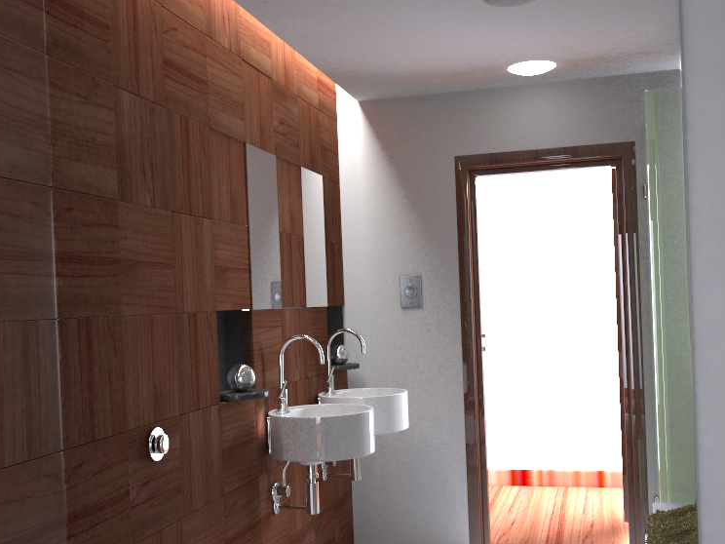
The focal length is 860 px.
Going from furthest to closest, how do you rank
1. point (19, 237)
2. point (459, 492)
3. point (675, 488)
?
1. point (19, 237)
2. point (459, 492)
3. point (675, 488)

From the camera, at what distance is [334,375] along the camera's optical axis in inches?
74.7

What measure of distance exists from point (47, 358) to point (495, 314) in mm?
1052

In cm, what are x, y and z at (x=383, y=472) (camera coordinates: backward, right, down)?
(-186, 5, 44)

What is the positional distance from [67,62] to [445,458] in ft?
4.22

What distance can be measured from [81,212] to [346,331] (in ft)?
2.35

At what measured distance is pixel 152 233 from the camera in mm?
2022

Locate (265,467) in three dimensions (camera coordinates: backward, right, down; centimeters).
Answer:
(-193, -22, 44)

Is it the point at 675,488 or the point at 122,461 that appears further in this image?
the point at 122,461

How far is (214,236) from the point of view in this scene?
198cm

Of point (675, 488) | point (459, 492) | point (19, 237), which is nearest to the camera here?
point (675, 488)

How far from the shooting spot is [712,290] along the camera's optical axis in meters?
1.72

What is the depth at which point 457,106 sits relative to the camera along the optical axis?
6.04ft

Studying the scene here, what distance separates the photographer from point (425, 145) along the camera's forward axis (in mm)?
1858

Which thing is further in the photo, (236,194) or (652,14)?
(236,194)

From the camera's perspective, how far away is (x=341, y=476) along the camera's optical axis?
6.19ft

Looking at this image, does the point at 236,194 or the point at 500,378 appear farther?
the point at 236,194

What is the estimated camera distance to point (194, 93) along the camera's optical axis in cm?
200

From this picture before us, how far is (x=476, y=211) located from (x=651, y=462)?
623 millimetres

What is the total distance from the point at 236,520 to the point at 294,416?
280 millimetres

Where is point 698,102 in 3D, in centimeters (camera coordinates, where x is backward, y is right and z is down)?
(-174, 67, -34)

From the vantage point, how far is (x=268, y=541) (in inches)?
75.9

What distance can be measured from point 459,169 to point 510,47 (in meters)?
0.27
